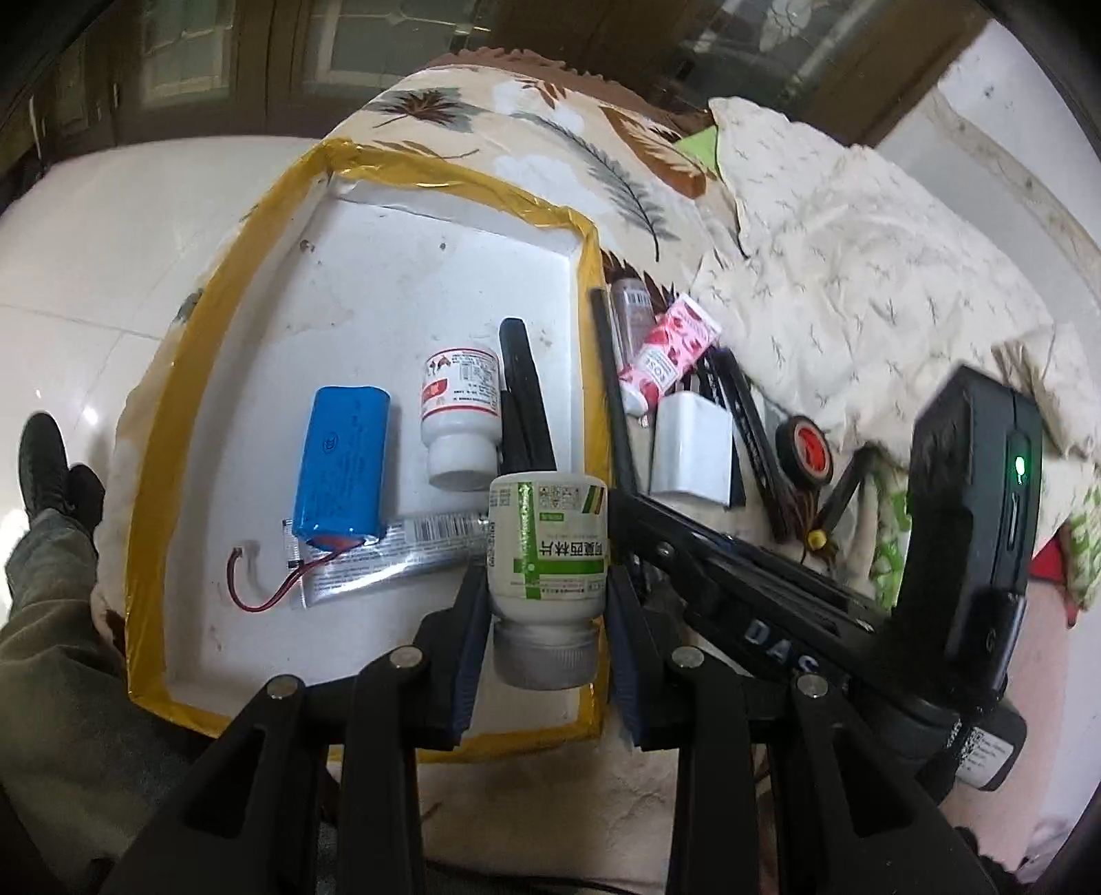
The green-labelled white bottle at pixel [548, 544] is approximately 3.1 centimeters in width.
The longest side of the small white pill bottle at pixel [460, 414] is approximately 6.1 centimeters.
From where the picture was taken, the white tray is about 14.2 centimeters away.
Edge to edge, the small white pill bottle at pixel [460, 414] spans 3.3 centimeters.
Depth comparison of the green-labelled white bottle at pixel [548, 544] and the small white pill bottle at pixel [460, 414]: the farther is the small white pill bottle.
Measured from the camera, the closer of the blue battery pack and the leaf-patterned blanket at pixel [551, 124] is the blue battery pack.
